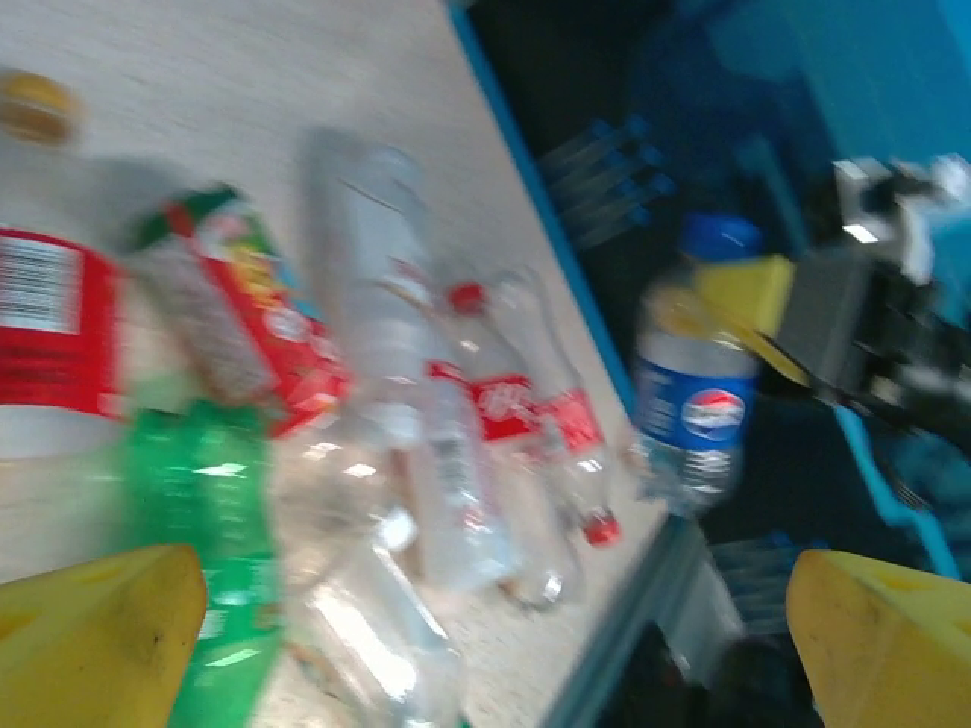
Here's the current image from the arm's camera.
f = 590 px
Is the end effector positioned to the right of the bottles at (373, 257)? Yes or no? yes
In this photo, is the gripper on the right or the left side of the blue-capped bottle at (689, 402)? left
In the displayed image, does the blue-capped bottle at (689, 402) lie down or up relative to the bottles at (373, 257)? down
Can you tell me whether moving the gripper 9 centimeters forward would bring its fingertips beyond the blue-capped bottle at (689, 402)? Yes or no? no
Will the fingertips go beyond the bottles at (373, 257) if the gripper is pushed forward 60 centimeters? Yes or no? yes
